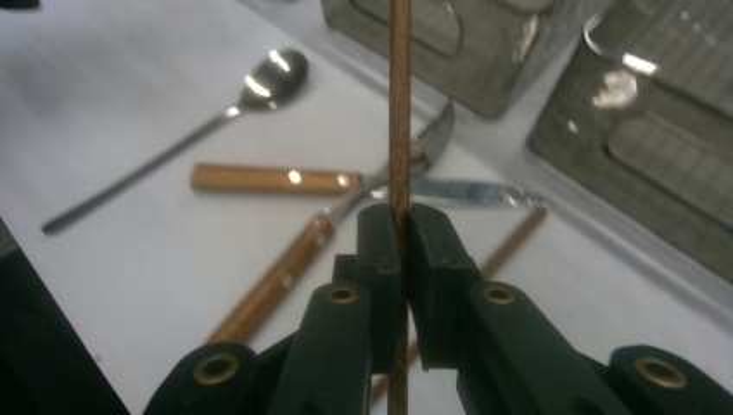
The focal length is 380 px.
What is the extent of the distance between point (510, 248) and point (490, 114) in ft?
0.272

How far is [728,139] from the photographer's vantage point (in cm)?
13.8

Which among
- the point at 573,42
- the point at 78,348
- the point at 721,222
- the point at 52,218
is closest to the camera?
the point at 721,222

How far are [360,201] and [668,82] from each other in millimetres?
143

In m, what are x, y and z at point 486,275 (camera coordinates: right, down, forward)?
(0.062, 0.035, 0.193)

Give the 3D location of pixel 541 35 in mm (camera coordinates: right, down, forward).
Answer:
(87, -85, 184)

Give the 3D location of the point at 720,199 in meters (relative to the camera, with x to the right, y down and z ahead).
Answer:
(0.149, -0.003, 0.157)

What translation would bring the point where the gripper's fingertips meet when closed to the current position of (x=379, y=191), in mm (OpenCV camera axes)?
(-1, -16, 100)

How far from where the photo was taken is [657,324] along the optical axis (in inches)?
6.98

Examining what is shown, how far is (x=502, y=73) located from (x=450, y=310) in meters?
0.165

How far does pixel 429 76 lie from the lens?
237 millimetres

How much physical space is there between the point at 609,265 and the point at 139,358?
0.782 feet

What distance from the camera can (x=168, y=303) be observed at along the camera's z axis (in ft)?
0.629

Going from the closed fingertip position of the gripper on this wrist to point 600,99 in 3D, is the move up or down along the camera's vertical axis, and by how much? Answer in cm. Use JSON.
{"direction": "up", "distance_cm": 5.4}

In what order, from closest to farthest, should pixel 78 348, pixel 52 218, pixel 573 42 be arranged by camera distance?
pixel 78 348 → pixel 52 218 → pixel 573 42

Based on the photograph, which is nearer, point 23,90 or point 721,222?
point 721,222

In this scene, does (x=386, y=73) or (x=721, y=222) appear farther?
(x=386, y=73)

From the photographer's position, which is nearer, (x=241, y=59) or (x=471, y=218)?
(x=471, y=218)

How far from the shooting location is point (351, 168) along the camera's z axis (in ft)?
0.731

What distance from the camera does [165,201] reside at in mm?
218

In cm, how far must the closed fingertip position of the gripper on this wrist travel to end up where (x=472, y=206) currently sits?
10.9

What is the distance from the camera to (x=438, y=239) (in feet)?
0.251

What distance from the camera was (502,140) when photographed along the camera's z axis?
8.91 inches

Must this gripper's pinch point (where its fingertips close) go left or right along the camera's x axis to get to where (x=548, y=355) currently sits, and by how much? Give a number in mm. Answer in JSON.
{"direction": "right", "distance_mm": 17}

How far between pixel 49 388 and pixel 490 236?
0.749 feet

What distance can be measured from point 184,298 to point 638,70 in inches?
9.00

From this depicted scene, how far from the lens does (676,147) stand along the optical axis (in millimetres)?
155
